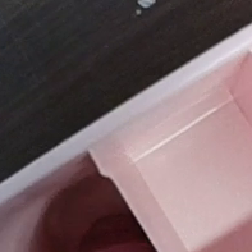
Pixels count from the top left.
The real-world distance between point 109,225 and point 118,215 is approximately 9 millimetres.
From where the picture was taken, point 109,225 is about 198 millimetres away.
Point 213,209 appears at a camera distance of 202 millimetres.
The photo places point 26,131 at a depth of 219 millimetres.
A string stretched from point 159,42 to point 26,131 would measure 81 millimetres.
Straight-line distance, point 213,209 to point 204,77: 93 millimetres.
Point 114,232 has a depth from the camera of 186 millimetres.
